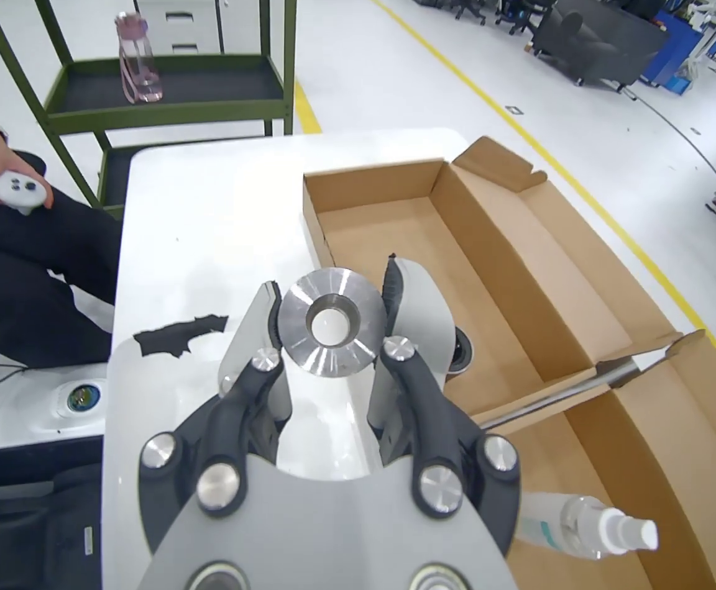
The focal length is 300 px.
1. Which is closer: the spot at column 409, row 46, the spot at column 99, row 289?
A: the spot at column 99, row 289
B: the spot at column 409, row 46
A
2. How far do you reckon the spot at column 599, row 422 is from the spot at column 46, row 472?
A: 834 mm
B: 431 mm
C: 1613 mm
A
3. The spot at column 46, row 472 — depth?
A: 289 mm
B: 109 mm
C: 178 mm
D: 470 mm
D
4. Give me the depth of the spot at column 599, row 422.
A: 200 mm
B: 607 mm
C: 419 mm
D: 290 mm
D
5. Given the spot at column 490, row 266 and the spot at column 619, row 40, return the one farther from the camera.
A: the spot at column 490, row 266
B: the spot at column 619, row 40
B
